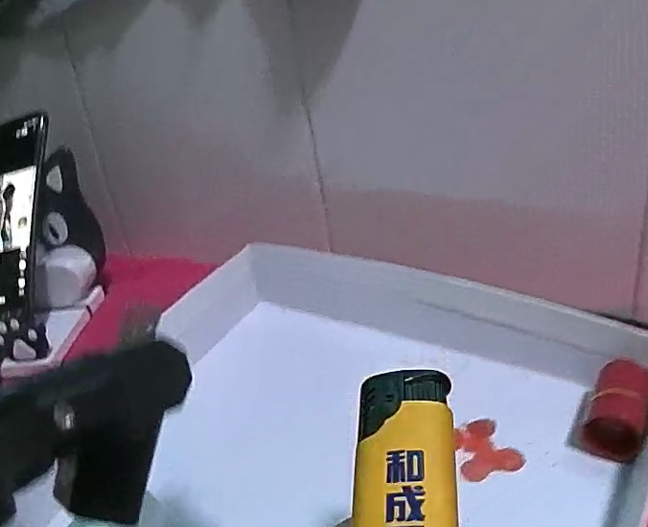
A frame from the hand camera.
From the lens, the white wall panel at (504, 98) is about twenty-nine centimetres away.
Comparing how far the spot at pixel (483, 499) and the spot at pixel (329, 50) are from the camera, the farther is the spot at pixel (329, 50).
Of the pair the spot at pixel (470, 425) and the spot at pixel (4, 437), the one farther out is the spot at pixel (470, 425).
